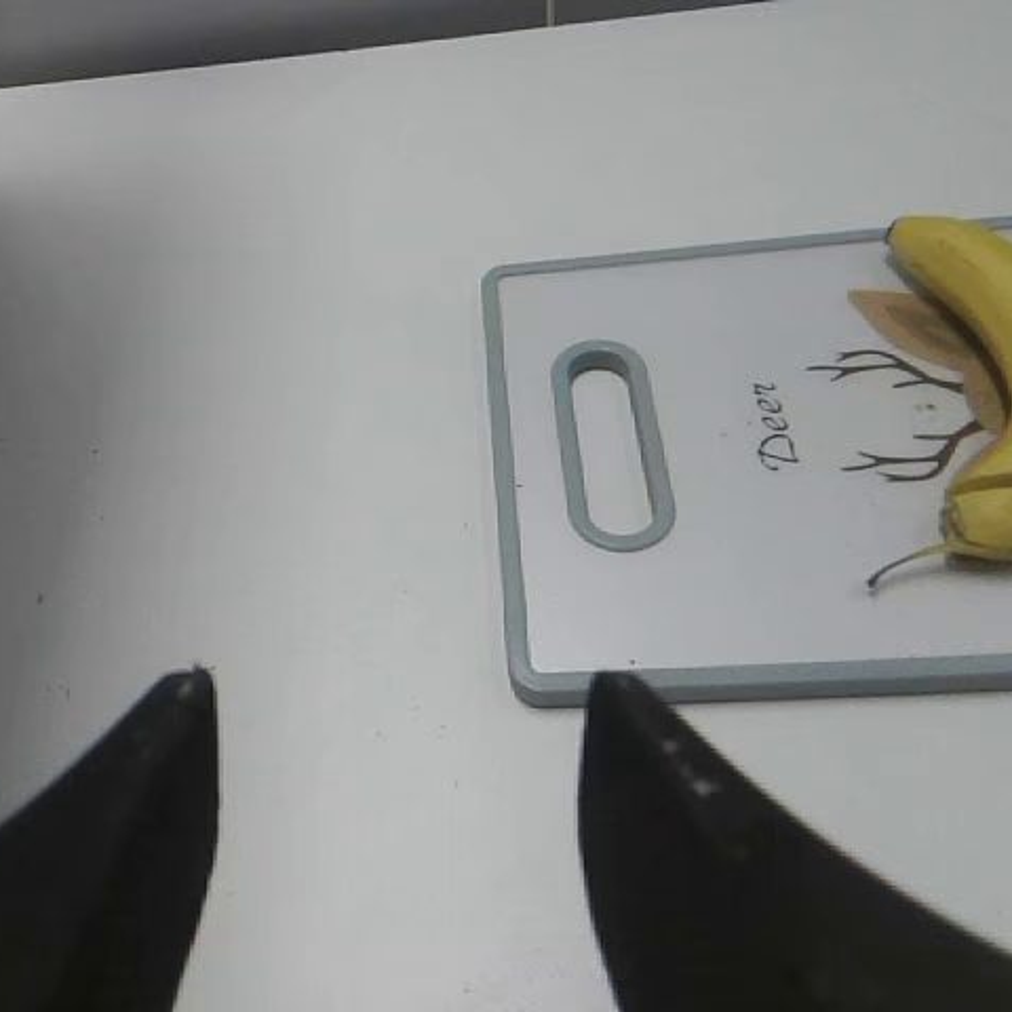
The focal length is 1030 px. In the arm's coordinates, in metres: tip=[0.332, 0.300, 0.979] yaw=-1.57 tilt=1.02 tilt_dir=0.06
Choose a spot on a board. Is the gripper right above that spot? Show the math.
Board: at (713, 633)
Going straight down, the gripper lands: below the picture
Error right in the picture ≈ 0.093 m
Error up in the picture ≈ 0.126 m
Picture right, in the arm's axes = (cos(yaw), sin(yaw)) = (cos(-1.57), sin(-1.57)) = (0.001, -1.000)
Picture up, in the arm's axes = (-sin(yaw), cos(yaw)) = (1.000, 0.001)
Move = error right × picture right + error up × picture up = 0.093 × (0.001, -1.000) + 0.126 × (1.000, 0.001) = (0.126, -0.093) m
Target = tip + move = (0.332, 0.300) + (0.126, -0.093) = (0.458, 0.207) m
Length of the move = √(0.126² + (-0.093)²) = 0.157 m
Lined up (within 0.02 m)? 0.157 ≥ 0.02, so no
